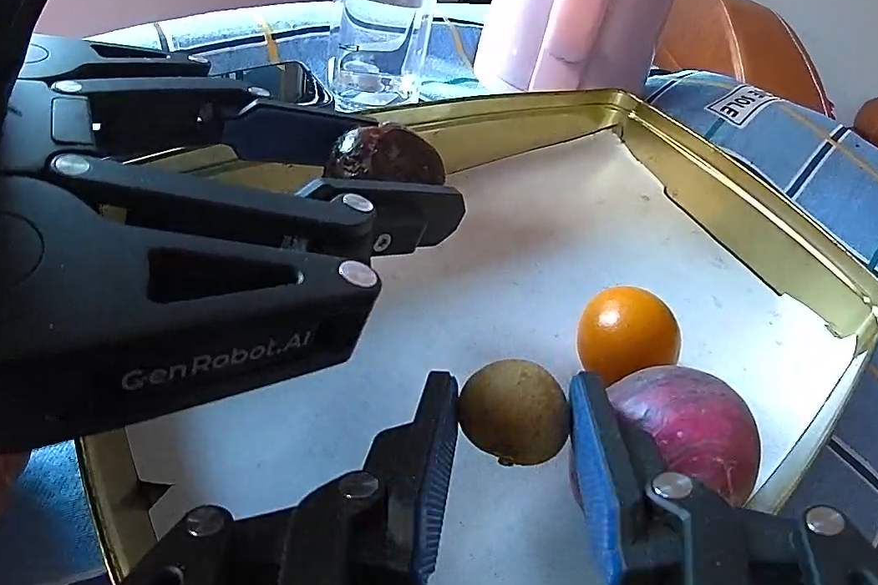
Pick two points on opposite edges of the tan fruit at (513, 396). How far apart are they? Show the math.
Actual span ≈ 2.5 cm
Edges: (513, 359), (513, 465)
Apparent span = 465 - 359 = 106 px
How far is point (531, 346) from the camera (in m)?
0.184
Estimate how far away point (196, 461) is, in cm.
11.7
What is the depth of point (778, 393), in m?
0.191
